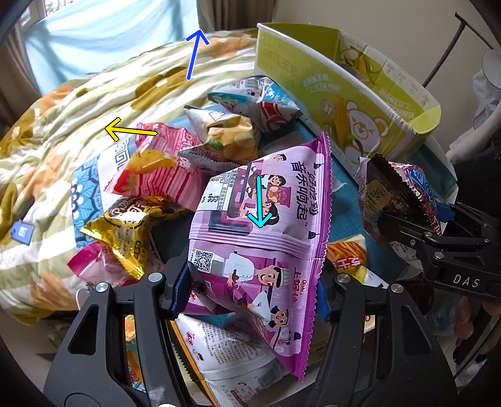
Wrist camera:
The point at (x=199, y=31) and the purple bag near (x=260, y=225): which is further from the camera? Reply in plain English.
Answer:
The point at (x=199, y=31) is further away.
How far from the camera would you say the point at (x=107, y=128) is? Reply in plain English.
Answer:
Somewhere near 506 millimeters.
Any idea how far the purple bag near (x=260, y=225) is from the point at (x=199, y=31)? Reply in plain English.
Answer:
Close to 1441 millimeters.
